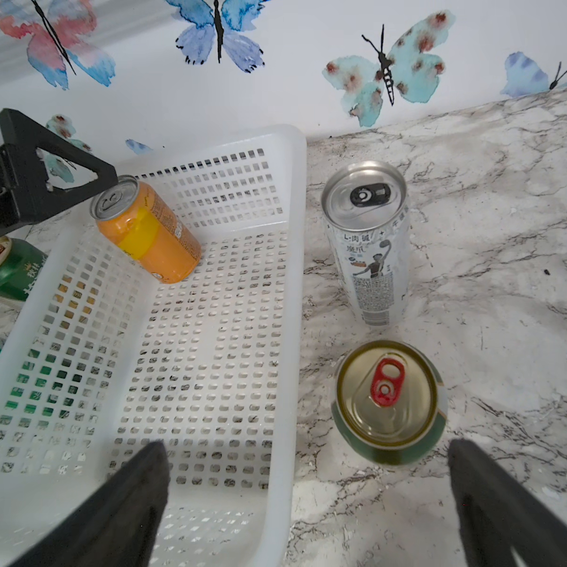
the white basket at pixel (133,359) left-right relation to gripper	left
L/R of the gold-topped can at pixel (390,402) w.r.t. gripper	right
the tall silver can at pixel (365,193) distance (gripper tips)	15.1 centimetres
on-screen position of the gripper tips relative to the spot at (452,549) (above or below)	above
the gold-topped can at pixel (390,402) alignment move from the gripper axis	4.7 centimetres to the right, 4.0 centimetres down
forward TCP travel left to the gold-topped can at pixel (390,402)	6.1 centimetres
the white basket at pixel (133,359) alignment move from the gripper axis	19.0 centimetres to the left, 14.2 centimetres down
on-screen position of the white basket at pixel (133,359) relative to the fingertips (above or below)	above
